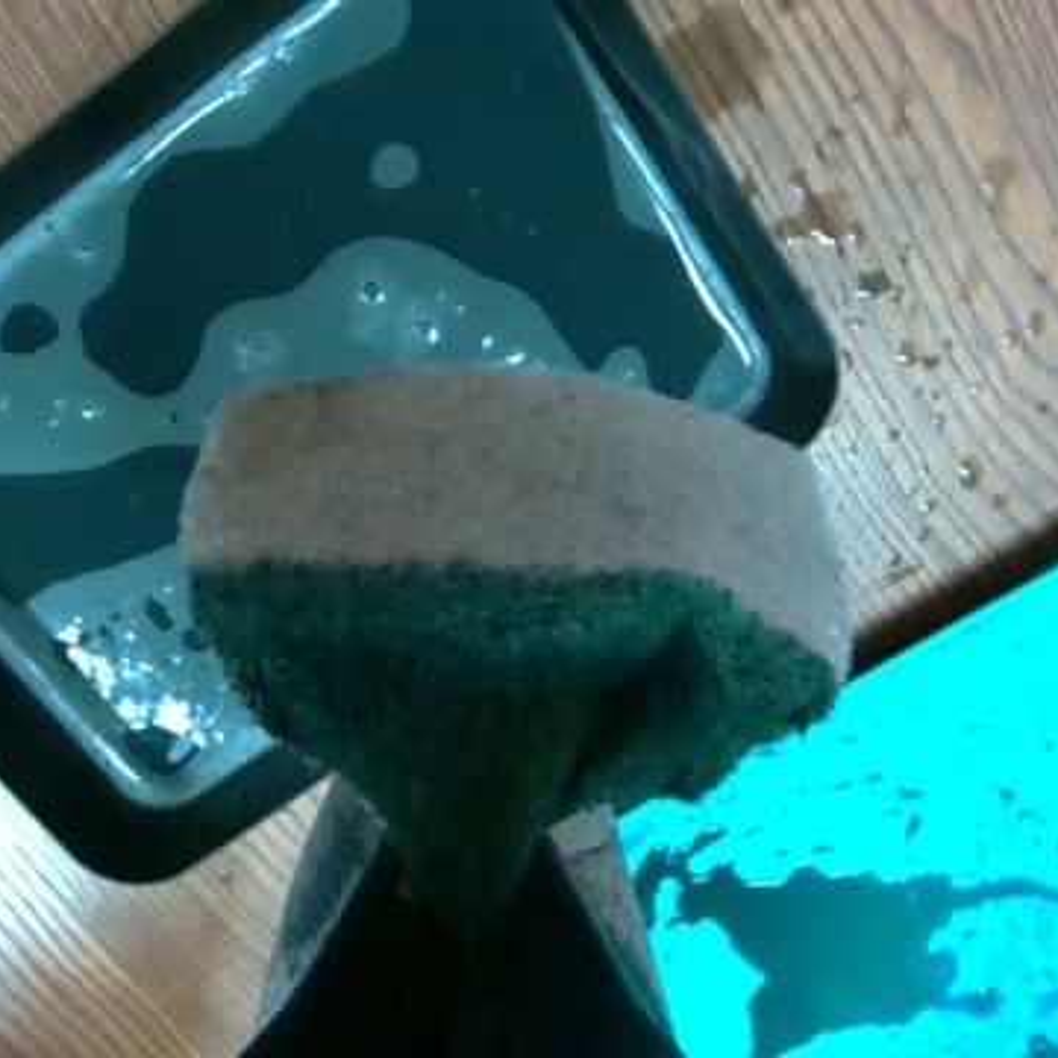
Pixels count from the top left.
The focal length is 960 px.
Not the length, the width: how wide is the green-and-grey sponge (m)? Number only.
0.044
